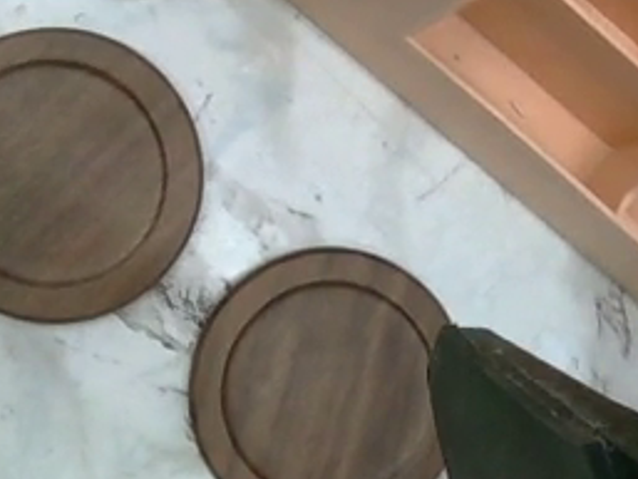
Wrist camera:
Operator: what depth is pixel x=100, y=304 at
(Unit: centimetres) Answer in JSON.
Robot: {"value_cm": 29.2}
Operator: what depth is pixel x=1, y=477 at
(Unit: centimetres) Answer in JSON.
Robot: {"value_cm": 29.1}
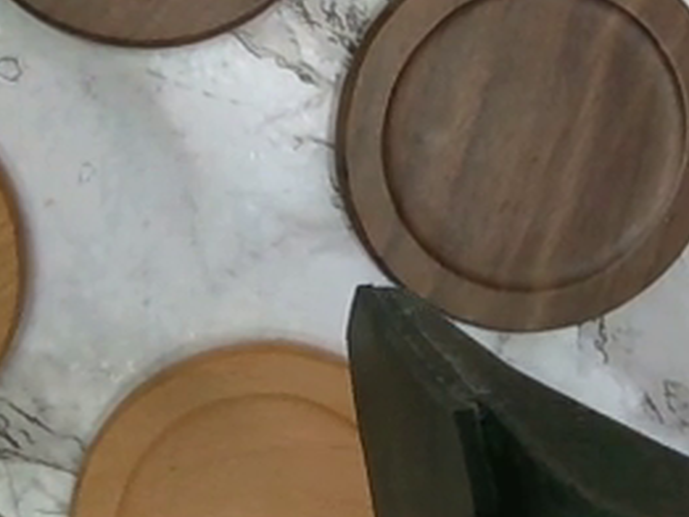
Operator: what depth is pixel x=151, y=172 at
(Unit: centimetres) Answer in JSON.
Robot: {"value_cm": 23.1}
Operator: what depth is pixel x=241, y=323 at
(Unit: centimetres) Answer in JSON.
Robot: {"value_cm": 24.3}
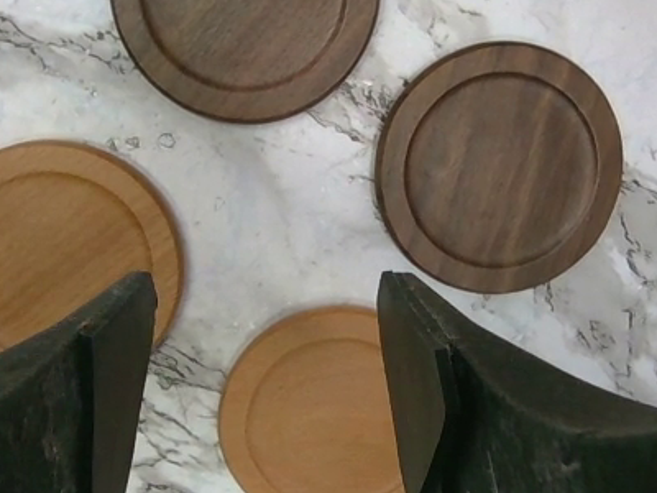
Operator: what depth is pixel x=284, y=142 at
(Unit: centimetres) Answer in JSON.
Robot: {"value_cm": 22.7}
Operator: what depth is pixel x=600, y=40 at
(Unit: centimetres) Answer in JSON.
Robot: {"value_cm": 23.0}
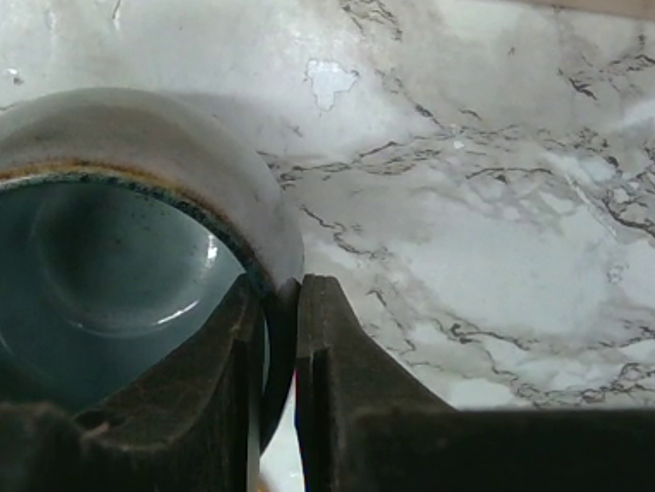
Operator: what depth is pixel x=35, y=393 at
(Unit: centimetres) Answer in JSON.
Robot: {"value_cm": 16.3}
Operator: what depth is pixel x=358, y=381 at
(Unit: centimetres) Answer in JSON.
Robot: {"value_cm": 8.7}
